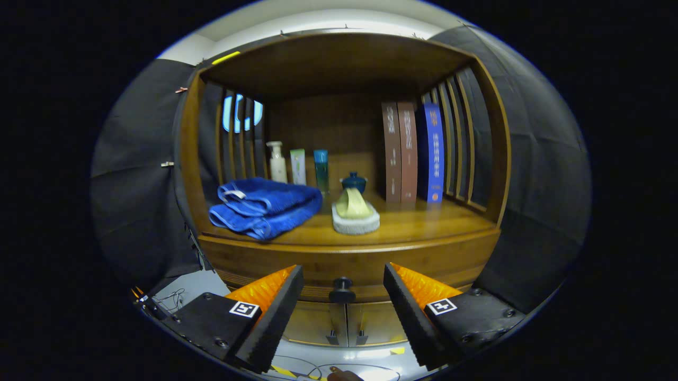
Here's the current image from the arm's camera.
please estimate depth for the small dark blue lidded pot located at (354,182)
427 mm.
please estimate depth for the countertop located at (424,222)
266 mm.
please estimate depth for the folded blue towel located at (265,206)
256 mm.
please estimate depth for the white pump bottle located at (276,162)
450 mm.
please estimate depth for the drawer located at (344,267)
219 mm.
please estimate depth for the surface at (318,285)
231 mm.
